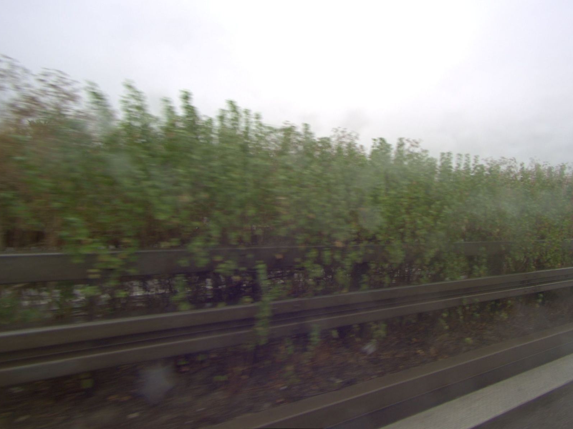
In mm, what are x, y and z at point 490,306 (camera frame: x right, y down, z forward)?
(2964, 1283, 5085)

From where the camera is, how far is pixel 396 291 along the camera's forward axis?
3554mm

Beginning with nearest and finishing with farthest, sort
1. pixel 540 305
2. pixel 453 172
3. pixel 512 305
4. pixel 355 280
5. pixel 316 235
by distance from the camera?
pixel 316 235
pixel 355 280
pixel 453 172
pixel 512 305
pixel 540 305

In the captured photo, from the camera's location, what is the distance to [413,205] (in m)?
3.74

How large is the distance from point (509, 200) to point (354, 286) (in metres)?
2.60

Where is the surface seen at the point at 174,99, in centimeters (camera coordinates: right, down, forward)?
(-86, -85, 273)

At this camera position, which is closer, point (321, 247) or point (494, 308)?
point (321, 247)

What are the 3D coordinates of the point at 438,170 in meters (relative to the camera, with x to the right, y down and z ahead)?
(1.77, -0.49, 4.09)

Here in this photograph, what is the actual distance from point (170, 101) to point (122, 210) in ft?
2.98

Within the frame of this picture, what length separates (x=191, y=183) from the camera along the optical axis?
249 cm

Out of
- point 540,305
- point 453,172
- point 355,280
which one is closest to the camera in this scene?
point 355,280

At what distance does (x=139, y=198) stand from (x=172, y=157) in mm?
381

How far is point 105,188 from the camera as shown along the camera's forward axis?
2.69 meters

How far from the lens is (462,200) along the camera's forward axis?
454cm

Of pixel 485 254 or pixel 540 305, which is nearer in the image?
pixel 485 254

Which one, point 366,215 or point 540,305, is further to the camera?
point 540,305

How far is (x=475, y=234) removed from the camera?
15.7ft

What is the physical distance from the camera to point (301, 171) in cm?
305

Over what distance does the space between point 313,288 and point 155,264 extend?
1322 mm

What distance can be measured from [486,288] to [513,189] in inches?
52.9

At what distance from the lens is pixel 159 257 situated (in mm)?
2565

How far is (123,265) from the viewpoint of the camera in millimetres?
2459

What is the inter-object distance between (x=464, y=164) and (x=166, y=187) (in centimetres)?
378
